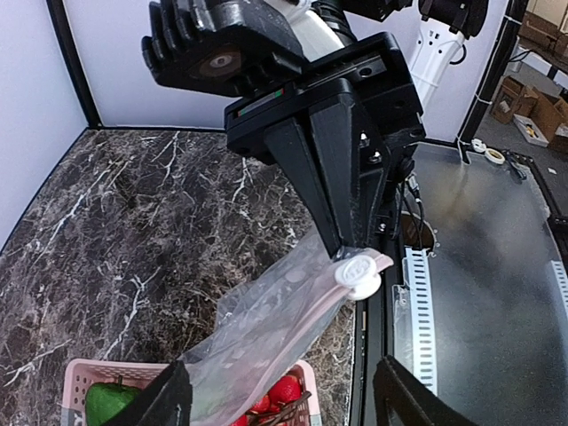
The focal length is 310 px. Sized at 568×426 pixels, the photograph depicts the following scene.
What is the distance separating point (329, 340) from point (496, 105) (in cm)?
302.7

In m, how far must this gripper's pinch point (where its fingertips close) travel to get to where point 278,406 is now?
0.253

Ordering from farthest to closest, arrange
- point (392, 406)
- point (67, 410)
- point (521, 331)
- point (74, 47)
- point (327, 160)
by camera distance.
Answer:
point (74, 47) > point (521, 331) > point (67, 410) > point (327, 160) > point (392, 406)

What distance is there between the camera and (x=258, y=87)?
110mm

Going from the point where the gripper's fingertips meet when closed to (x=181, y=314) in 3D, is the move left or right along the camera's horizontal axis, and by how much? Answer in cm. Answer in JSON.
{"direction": "left", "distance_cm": 14.1}

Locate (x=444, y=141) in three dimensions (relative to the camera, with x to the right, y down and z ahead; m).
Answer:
(0.428, -0.184, 0.681)

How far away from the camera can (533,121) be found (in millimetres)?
2221

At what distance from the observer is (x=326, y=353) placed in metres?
0.383

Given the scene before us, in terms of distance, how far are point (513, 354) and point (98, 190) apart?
842 millimetres

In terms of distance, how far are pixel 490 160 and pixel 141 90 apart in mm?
919

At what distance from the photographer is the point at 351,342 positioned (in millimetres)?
392

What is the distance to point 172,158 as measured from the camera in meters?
0.627

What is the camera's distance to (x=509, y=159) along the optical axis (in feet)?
2.113

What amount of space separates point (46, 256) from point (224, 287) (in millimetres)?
363

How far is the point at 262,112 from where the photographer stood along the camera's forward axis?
146mm

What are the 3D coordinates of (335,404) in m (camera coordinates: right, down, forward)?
(0.076, 0.248, 0.339)

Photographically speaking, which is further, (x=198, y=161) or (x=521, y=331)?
(x=198, y=161)

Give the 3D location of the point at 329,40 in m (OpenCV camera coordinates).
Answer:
(0.024, -0.079, 0.123)

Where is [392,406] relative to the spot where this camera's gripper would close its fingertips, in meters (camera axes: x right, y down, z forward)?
(0.033, 0.004, -0.018)

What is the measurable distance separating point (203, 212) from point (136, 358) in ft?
0.905

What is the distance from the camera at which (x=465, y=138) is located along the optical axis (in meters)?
0.649

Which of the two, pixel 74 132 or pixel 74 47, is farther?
pixel 74 132

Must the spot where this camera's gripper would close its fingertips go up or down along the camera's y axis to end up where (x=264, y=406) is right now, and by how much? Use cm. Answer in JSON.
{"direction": "down", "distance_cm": 15.7}

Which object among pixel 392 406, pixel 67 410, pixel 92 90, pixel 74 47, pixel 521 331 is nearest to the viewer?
pixel 392 406

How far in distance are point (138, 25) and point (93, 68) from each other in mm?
199

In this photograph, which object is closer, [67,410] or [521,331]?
[67,410]

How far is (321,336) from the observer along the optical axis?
39.9 centimetres
